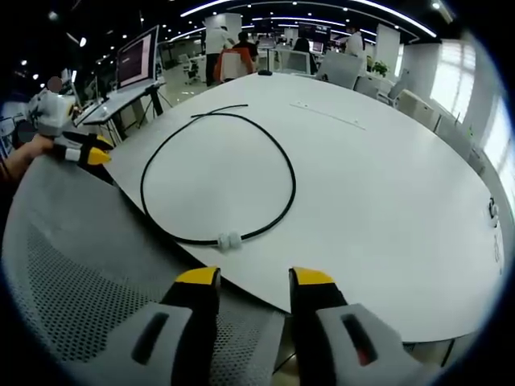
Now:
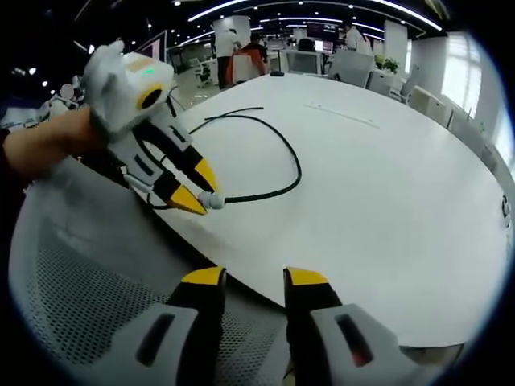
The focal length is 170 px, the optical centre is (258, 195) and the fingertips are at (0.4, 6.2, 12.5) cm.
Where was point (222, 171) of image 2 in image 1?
[209, 169]
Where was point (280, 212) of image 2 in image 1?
[270, 211]
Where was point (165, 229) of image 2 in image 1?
[151, 226]
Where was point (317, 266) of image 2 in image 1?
[315, 264]
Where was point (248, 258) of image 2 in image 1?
[240, 257]
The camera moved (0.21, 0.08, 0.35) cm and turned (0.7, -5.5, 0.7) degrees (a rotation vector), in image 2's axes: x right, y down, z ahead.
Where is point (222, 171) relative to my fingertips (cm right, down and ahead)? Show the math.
Same point in image 1: (209, 169)
Lens distortion: small
Without the rotation = (209, 169) rotated by (-0.7, 5.5, -0.7) degrees = (226, 172)
Shift in x = 226 - 222 = 4 px, too small to triangulate
Estimated depth ≈ 34.4 cm
Right of the camera = (x - centre x) × depth / focal length = (222 - 258) × 34.4 / 170 = -7.3 cm
Down from the camera = (y - centre y) × depth / focal length = (171 - 195) × 34.4 / 170 = -4.9 cm
Offset = (right, down, depth) - fingertips = (-7.3, -4.9, 34.4) - (0.4, 6.2, 12.5) = (-7.7, -11.1, 21.9) cm
Is that point where the fingertips would close? no
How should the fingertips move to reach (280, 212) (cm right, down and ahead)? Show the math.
Same point in image 1: (270, 211)
Lens distortion: small
Without the rotation = (270, 211) rotated by (-0.7, 5.5, -0.7) degrees = (287, 213)
Shift in x = 287 - 280 = 7 px, too small to triangulate
Estimated depth ≈ 26.8 cm
Right of the camera = (x - centre x) × depth / focal length = (280 - 258) × 26.8 / 170 = 3.5 cm
Down from the camera = (y - centre y) × depth / focal length = (212 - 195) × 26.8 / 170 = 2.7 cm
Offset = (right, down, depth) - fingertips = (3.5, 2.7, 26.8) - (0.4, 6.2, 12.5) = (3.1, -3.5, 14.3) cm
Is that point where the fingertips would close? no
